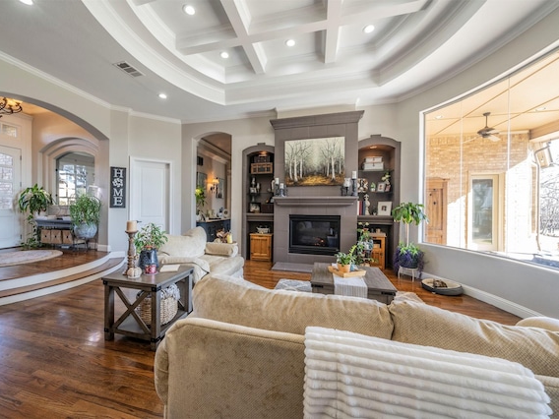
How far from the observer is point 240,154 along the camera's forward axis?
17.5ft

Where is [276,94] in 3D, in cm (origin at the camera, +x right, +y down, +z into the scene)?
(-9, -222, 443)

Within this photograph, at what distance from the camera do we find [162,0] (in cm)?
266

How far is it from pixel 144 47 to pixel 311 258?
15.0 feet

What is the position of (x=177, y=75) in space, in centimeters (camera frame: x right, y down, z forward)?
(-178, -233, 386)

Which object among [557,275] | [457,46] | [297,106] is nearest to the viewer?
[557,275]

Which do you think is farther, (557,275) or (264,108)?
(264,108)

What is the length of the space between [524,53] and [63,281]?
655 cm

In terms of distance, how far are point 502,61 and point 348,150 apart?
228 cm

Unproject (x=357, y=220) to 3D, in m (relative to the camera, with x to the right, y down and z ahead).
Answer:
(1.60, 0.23, 4.86)

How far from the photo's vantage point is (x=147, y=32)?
2962mm

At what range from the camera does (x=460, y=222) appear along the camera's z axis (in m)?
4.24

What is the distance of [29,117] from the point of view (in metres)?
5.38

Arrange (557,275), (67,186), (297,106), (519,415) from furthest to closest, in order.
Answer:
(67,186) → (297,106) → (557,275) → (519,415)

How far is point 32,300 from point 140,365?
89.1 inches

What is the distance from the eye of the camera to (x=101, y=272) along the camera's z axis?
3.68 m

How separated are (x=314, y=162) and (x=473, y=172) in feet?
9.17

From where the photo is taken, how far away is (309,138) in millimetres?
4814

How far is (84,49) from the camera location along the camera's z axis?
9.55 feet

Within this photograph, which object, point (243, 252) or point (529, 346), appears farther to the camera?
point (243, 252)

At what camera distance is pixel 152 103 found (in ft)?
15.0

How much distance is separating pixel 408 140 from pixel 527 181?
5.72ft

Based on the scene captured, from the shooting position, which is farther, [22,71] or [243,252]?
[243,252]
